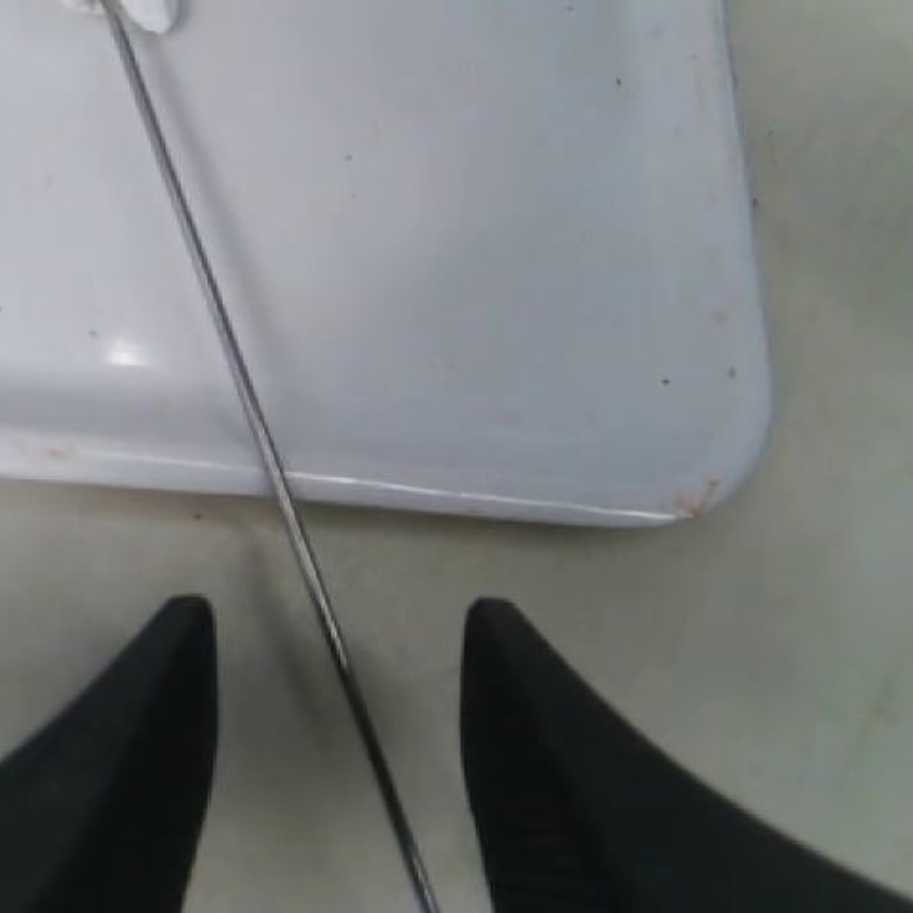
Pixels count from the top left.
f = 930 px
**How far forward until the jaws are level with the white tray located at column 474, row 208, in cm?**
About 7 cm.

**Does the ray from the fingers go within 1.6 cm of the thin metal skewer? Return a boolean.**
False

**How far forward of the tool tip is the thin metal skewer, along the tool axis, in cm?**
About 4 cm.

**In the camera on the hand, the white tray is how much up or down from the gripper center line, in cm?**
Up 5 cm.

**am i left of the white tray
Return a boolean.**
True

